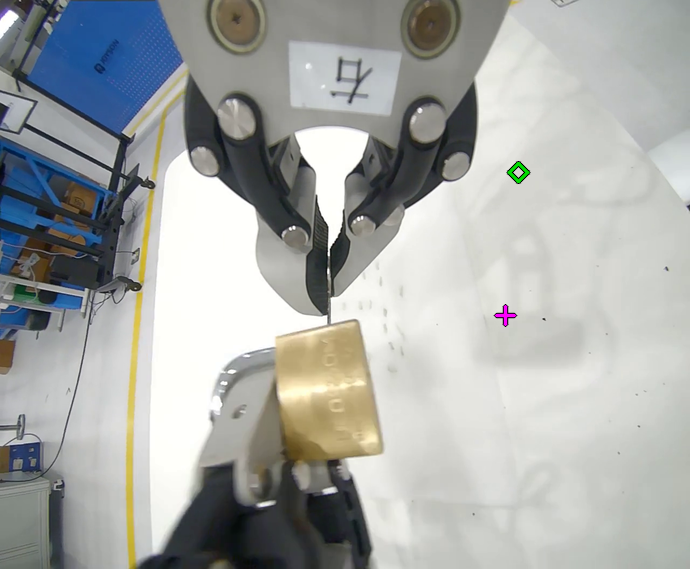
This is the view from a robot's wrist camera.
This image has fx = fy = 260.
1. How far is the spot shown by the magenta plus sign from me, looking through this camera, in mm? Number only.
191
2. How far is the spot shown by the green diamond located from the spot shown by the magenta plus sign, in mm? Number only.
126
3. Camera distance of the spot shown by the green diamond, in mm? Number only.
214
